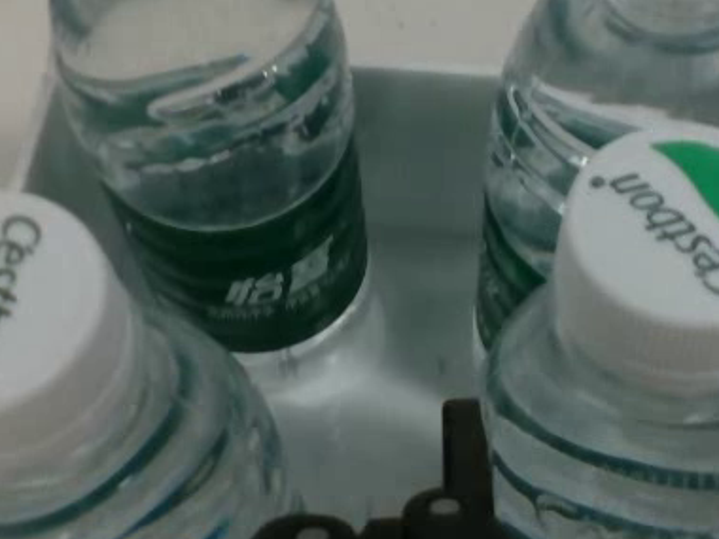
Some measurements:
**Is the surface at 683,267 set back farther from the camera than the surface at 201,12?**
No.

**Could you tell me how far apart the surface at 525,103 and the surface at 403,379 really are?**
I get 13.4 cm.

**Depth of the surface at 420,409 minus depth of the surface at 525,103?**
Approximately 11.1 cm.

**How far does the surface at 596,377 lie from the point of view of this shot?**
Depth: 15.1 cm.

